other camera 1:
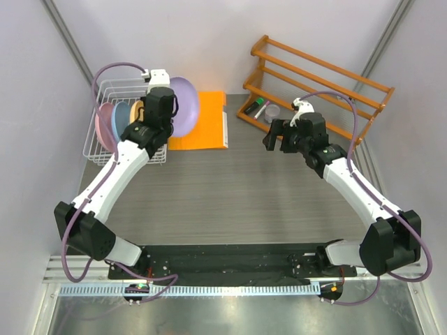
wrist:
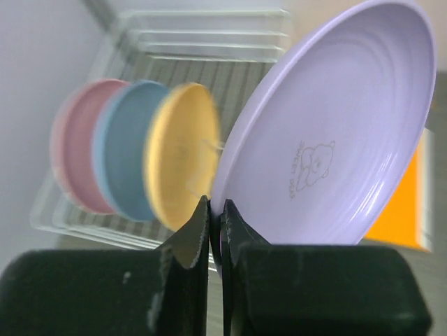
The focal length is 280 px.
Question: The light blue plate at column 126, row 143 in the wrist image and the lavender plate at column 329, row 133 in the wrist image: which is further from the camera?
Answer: the light blue plate

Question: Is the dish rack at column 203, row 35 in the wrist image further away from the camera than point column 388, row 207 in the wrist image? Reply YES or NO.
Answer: YES

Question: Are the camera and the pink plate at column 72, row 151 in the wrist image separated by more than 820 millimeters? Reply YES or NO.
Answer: NO

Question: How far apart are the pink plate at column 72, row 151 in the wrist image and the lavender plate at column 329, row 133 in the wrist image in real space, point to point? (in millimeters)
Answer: ~305 millimeters

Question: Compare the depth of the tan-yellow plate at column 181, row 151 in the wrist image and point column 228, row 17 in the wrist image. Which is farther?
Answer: point column 228, row 17 in the wrist image

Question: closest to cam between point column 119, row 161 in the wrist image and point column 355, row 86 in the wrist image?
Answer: point column 355, row 86 in the wrist image

